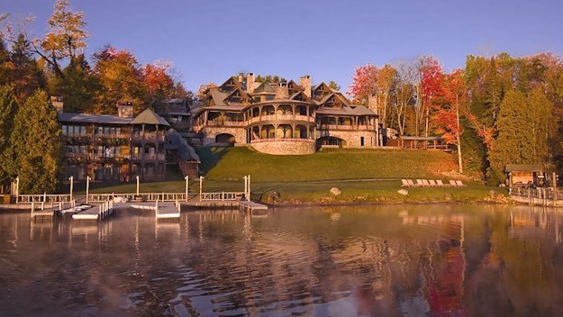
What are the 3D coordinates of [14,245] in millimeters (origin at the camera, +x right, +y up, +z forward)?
(-13382, -4362, 22598)

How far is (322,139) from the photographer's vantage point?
78.9 m

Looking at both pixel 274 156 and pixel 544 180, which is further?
pixel 274 156

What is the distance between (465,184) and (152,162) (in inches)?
1526

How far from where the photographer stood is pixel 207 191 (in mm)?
46475

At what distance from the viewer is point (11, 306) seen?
12.9 meters

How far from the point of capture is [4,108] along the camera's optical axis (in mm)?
41580

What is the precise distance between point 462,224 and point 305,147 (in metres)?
39.9

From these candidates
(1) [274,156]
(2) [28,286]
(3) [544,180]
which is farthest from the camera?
(1) [274,156]

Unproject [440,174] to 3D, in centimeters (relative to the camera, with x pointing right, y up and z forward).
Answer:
(2219, -219, 6269)

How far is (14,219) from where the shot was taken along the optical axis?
33029 millimetres

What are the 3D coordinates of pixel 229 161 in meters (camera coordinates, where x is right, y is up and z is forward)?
(-7.25, -0.44, 62.49)

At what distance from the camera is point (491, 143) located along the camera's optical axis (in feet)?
194

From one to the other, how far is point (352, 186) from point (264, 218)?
16.8 metres

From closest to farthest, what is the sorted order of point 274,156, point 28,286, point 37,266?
1. point 28,286
2. point 37,266
3. point 274,156

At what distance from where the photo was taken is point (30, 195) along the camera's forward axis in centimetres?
3849

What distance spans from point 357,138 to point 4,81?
2072 inches

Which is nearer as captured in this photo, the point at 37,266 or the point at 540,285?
the point at 540,285

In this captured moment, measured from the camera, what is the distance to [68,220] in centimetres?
3316

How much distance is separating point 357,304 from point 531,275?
7881 mm

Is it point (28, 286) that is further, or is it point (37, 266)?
point (37, 266)

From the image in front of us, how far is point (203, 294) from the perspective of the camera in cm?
1410

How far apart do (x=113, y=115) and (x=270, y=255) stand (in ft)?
162
